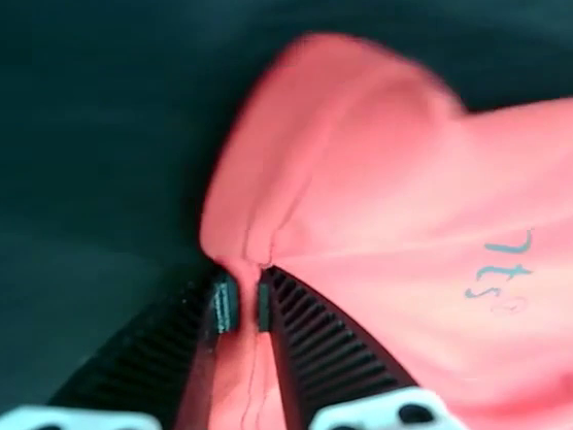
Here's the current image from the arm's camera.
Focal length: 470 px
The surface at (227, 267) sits 13cm from the camera.
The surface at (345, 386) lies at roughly 9cm from the camera.
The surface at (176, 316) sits 11cm from the camera.
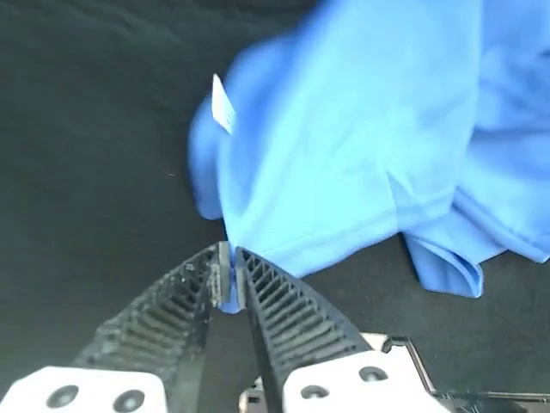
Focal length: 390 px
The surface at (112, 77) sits 24cm from the camera.
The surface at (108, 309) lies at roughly 28cm from the camera.
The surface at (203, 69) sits 23cm from the camera.
